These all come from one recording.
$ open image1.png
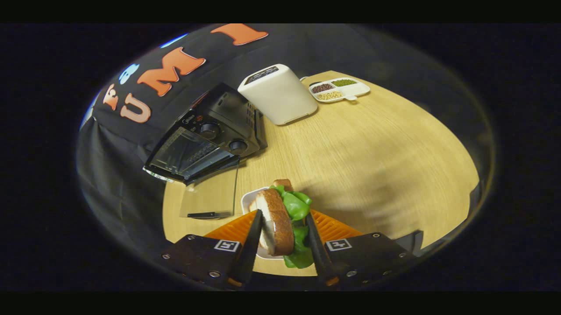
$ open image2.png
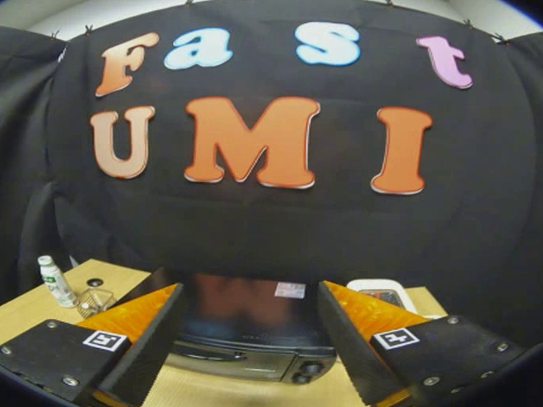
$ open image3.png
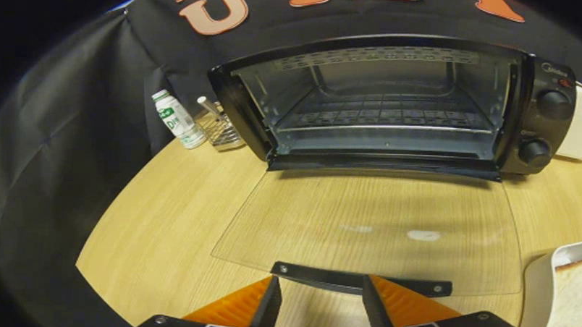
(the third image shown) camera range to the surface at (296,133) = 340 millimetres.
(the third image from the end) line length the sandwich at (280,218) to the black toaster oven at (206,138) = 222 millimetres.
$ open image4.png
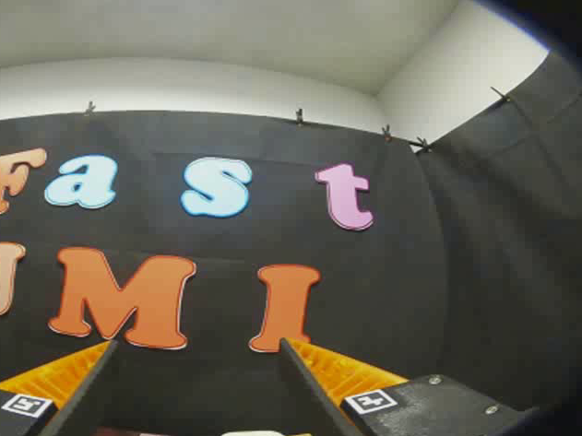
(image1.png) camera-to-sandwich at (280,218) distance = 115 millimetres.
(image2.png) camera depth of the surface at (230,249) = 801 millimetres.
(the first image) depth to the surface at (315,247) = 79 millimetres.
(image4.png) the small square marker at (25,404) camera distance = 46 millimetres.
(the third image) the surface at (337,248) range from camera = 226 millimetres.
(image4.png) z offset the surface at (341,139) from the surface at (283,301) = 289 millimetres.
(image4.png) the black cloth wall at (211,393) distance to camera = 615 millimetres.
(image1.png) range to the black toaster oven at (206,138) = 241 millimetres.
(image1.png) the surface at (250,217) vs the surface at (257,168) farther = The surface at (257,168).
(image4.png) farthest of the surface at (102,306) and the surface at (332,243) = The surface at (332,243).
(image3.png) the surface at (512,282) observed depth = 114 millimetres.
